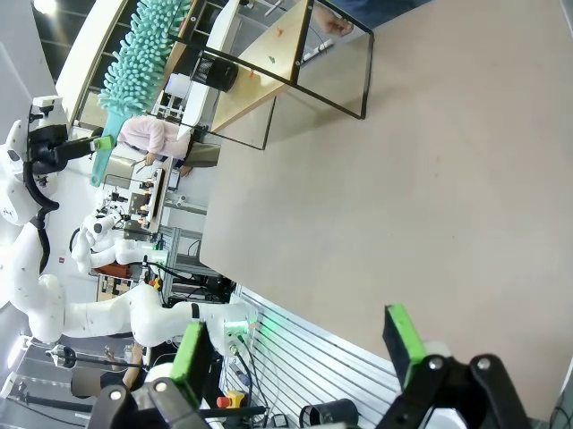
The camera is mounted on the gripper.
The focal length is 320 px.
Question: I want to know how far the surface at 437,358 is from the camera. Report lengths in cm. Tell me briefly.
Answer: The camera sees the surface at 437,358 at a depth of 9.2 centimetres.

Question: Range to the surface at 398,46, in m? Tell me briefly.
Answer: In camera coordinates, the surface at 398,46 has a depth of 0.494 metres.

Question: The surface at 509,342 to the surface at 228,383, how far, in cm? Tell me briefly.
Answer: The Euclidean distance from the surface at 509,342 to the surface at 228,383 measures 106.7 centimetres.

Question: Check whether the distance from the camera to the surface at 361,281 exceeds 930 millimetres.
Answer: no

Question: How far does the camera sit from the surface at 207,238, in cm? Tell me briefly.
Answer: The camera sees the surface at 207,238 at a depth of 117.5 centimetres.

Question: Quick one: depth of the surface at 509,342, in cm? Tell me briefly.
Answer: In camera coordinates, the surface at 509,342 has a depth of 26.9 centimetres.

